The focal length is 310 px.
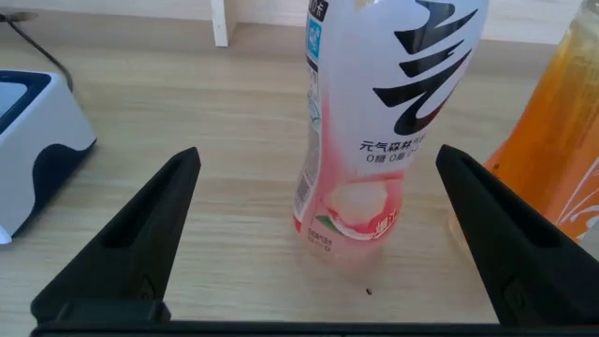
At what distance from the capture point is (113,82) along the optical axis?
36.0cm

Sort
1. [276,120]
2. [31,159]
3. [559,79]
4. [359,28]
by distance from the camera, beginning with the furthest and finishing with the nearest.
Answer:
[276,120]
[31,159]
[559,79]
[359,28]

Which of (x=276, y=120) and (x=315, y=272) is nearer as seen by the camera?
(x=315, y=272)

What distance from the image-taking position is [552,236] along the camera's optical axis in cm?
7.8

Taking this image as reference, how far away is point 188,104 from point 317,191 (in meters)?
0.234

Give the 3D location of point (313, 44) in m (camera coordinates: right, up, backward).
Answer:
(0.005, 0.046, -0.112)

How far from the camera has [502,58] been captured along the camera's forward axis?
1.488ft

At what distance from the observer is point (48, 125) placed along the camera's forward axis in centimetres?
21.7

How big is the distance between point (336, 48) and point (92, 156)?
260mm

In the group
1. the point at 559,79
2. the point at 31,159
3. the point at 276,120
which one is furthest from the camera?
the point at 276,120

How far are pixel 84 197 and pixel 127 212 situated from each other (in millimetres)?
199

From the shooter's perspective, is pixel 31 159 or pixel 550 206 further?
pixel 31 159

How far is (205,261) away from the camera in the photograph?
209mm

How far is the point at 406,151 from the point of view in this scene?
13.1 cm

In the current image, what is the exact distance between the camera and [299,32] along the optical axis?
0.481 metres

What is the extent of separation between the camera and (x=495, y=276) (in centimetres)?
8.7

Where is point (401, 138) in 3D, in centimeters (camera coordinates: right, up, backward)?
(4.1, 1.3, -12.3)

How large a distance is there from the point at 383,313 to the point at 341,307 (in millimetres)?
26

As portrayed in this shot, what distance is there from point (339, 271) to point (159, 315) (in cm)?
16.2

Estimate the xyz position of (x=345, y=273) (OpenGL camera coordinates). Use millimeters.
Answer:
(32, -70, -207)

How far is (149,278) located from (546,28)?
64.1 centimetres

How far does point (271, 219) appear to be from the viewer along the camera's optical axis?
23.5 centimetres
